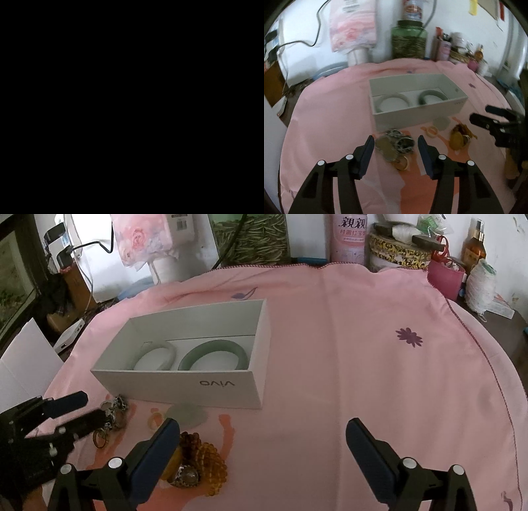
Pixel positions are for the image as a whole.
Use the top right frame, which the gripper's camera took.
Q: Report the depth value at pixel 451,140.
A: Roughly 0.146 metres from the viewpoint.
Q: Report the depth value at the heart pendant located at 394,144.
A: Roughly 0.139 metres from the viewpoint.
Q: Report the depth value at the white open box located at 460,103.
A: Roughly 0.171 metres from the viewpoint.
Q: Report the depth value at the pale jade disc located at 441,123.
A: Roughly 0.176 metres from the viewpoint.
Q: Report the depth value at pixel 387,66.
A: Roughly 0.255 metres from the viewpoint.
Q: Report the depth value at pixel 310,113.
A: Roughly 0.175 metres from the viewpoint.
